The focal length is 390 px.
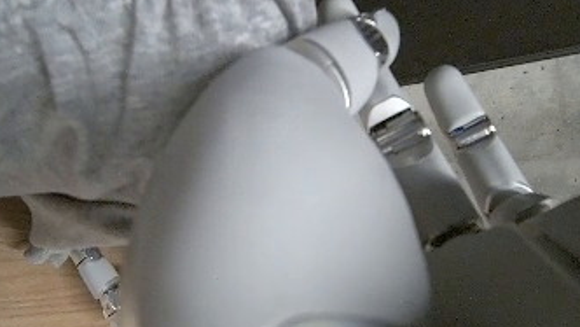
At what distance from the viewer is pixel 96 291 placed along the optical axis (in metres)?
0.329

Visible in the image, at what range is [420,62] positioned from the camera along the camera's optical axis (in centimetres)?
83.9

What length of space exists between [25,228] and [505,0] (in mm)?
729

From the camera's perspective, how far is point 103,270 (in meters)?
0.331

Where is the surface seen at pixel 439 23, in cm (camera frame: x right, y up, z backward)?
(26.9, 23.2, -71.5)

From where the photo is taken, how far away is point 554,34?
73.7 cm

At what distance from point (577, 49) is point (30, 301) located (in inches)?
37.89

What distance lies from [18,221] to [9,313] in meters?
0.065

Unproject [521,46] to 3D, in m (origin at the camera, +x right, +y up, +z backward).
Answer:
(0.450, 0.209, -0.776)

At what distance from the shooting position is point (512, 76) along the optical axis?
92.7 cm

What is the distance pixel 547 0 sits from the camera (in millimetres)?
654

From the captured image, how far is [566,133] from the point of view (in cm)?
85.9

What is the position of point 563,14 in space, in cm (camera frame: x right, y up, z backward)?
(46.9, 23.4, -68.8)

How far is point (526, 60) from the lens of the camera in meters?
0.829

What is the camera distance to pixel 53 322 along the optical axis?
31.7cm
